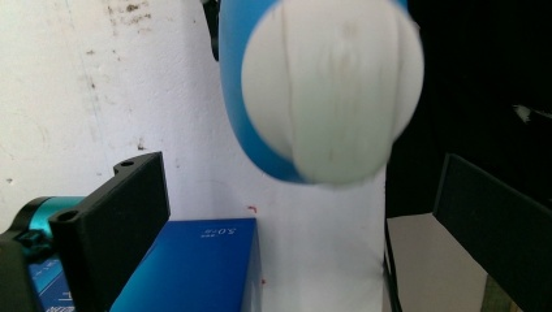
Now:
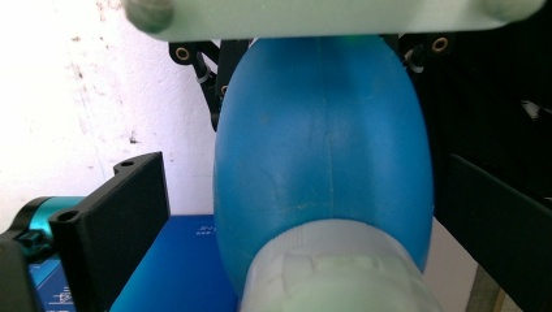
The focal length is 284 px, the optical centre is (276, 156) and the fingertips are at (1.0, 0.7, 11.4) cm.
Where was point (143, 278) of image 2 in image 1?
[149, 277]
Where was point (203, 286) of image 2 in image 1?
[208, 283]
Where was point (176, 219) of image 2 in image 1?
[180, 223]
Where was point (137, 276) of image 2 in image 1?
[140, 276]
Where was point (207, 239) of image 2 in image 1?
[211, 241]
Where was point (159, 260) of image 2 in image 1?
[163, 261]
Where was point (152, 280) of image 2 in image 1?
[158, 278]
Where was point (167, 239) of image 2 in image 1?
[171, 241]
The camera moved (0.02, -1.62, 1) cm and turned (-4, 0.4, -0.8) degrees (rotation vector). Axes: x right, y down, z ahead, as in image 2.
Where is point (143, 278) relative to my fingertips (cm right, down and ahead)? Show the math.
Match in image 1: (149, 277)
Lens distortion: small
Corrected for the turn = (149, 277) rotated by (4, -0.4, 0.8) degrees = (149, 253)
Shift in y = 253 − 278 = -25 px
Pixels from centre = 253 − 156 = 97 px
Depth = (focal length × move down − pixels from centre × move ahead) / shift = (284 × (-1.62) − 97 × 1) / (-25) = (-460.08 − 97) / (-25) = -557.08 / (-25) = 22.3 cm
Right of the camera ≈ -10.5 cm
Down from the camera ≈ 9.8 cm
From the fingertips = (right, down, depth) − fingertips = (-10.5, 9.8, 22.3) − (1.0, 0.7, 11.4) = (-11.5, 9.1, 10.9) cm
Is that point where the fingertips would close? no
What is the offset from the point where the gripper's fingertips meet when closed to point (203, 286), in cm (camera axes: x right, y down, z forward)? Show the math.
Match in image 1: (208, 283)
Lens distortion: small
Corrected for the turn = (208, 283) rotated by (4, -0.4, 0.8) degrees = (206, 259)
Shift in y = 259 − 286 = -27 px
Pixels from centre = 259 − 156 = 103 px
Depth = (focal length × move down − pixels from centre × move ahead) / shift = (284 × (-1.62) − 103 × 1) / (-27) = (-460.08 − 103) / (-27) = -563.08 / (-27) = 20.9 cm
Right of the camera = (x − centre x) × depth / focal length = (203 − 276) × 20.9 / 284 = -5.4 cm
Down from the camera = (y − centre y) × depth / focal length = (286 − 156) × 20.9 / 284 = 9.6 cm
From the fingertips = (right, down, depth) − fingertips = (-5.4, 9.6, 20.9) − (1.0, 0.7, 11.4) = (-6.4, 8.9, 9.5) cm
Is that point where the fingertips would close? no
